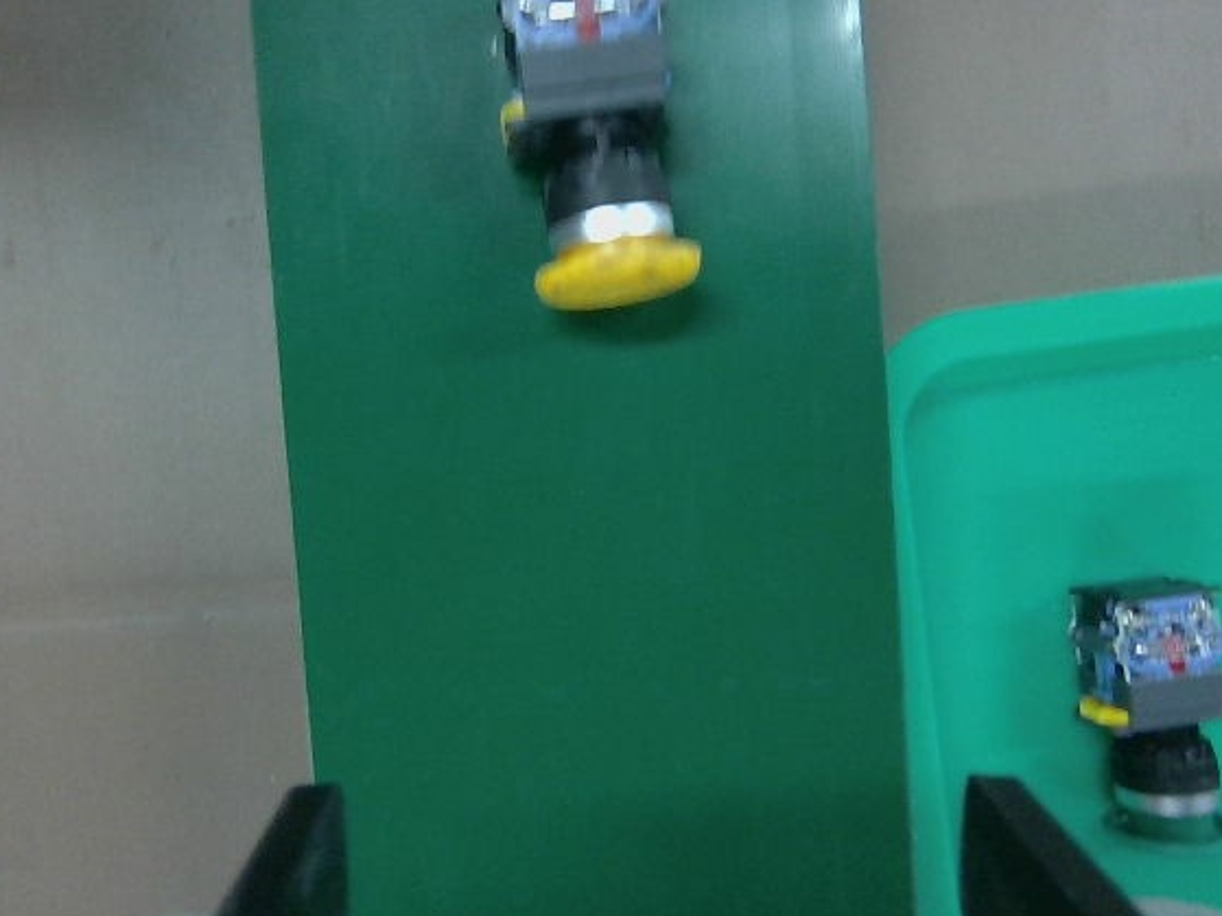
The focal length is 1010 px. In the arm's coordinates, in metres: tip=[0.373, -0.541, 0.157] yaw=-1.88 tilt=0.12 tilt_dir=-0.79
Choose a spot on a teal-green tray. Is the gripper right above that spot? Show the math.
Teal-green tray: pixel (1081, 438)
Spot straight below the gripper: (604, 684)
Gap right in the picture ≈ 0.159 m
Gap up in the picture ≈ 0.059 m
Picture right, in the arm's axes = (cos(yaw), sin(yaw)) = (cos(-1.88), sin(-1.88)) = (-0.304, -0.953)
Picture up, in the arm's axes = (-sin(yaw), cos(yaw)) = (0.953, -0.304)
Move = gap right × picture right + gap up × picture up = 0.159 × (-0.304, -0.953) + 0.059 × (0.953, -0.304) = (0.008, -0.169) m
New position = tip + move = (0.373, -0.541) + (0.008, -0.169) = (0.381, -0.710) m
Length of the move = √(0.008² + (-0.169)²) = 0.169 m
Lined up (within 0.02 m)? 0.169 ≥ 0.02, so no
